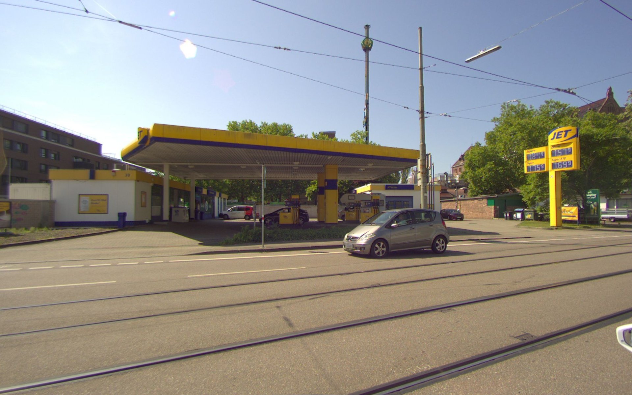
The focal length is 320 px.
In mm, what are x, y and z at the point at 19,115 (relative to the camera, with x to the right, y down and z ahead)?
(-51996, -14145, 56340)

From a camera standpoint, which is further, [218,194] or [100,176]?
[218,194]

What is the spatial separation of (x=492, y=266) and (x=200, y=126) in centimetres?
1509

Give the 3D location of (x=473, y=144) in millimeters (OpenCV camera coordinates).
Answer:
(26886, -9250, 56094)

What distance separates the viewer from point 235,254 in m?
11.4

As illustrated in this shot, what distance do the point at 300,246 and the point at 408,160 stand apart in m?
13.7

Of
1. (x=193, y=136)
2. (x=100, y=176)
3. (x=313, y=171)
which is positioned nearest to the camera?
(x=193, y=136)

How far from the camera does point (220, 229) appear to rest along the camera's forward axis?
2072 centimetres

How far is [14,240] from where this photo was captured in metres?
13.4

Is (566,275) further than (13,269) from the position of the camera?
No

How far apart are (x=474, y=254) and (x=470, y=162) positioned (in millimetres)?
49857

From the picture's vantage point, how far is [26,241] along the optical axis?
1379cm

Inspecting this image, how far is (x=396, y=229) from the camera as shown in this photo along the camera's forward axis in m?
10.9

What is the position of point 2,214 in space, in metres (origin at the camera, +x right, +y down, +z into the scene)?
(-15.02, 0.67, 15.43)

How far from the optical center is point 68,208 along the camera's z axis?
68.3 feet

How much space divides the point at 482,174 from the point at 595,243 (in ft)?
122

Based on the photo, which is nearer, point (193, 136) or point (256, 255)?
point (256, 255)

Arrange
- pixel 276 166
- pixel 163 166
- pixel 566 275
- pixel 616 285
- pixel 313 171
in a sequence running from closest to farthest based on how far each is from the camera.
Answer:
pixel 616 285, pixel 566 275, pixel 163 166, pixel 276 166, pixel 313 171

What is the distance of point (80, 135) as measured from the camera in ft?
236

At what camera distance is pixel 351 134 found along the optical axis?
6591 centimetres

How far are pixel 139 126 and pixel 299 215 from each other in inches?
539

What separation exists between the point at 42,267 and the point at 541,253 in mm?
15075

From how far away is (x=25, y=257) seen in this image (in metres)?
10.6
